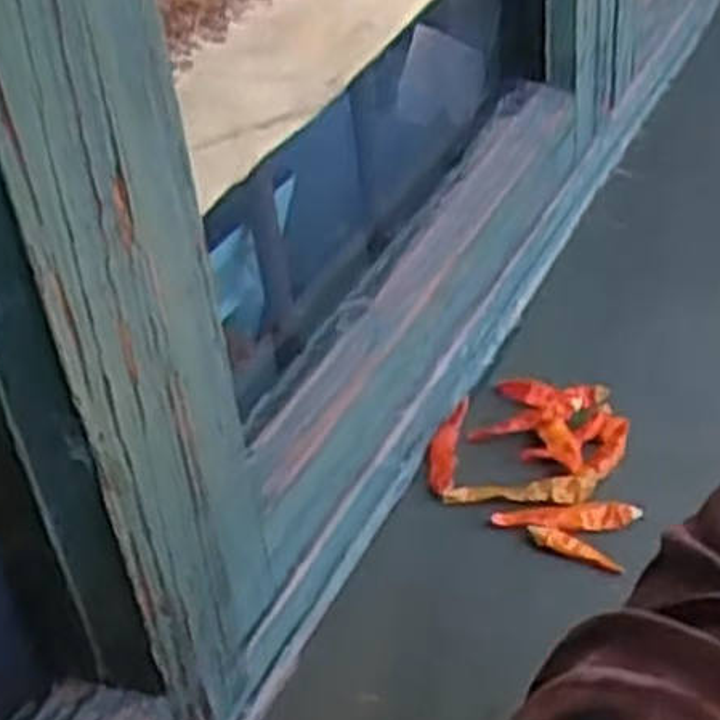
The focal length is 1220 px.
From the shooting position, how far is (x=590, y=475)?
57.2 cm

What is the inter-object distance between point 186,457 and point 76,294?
79 millimetres

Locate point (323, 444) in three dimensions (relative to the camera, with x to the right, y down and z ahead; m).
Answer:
(-0.015, 0.035, 0.502)

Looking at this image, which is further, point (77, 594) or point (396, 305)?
point (396, 305)

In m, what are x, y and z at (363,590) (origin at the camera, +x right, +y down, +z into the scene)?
(0.001, 0.101, 0.525)

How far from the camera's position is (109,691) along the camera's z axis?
0.379 m

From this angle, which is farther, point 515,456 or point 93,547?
point 515,456

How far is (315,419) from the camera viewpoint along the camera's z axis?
1.625 ft

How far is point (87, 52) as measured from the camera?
1.014ft

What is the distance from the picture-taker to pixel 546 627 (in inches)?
19.50

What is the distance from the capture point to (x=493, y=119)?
69.6 centimetres

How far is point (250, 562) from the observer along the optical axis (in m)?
0.449

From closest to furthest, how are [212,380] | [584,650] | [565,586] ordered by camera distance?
1. [584,650]
2. [212,380]
3. [565,586]

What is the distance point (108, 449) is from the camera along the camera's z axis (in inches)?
13.15

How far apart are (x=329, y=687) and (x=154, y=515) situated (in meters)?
0.154

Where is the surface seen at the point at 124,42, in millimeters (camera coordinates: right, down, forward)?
(-61, -81, 331)

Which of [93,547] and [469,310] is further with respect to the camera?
[469,310]

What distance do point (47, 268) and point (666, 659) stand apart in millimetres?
172

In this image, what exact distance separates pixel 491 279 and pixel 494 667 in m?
0.234

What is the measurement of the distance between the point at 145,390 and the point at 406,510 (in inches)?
9.32

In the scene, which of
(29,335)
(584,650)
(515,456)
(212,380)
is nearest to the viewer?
(584,650)

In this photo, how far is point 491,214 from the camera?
62.8cm

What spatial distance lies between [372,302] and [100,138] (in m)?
0.247
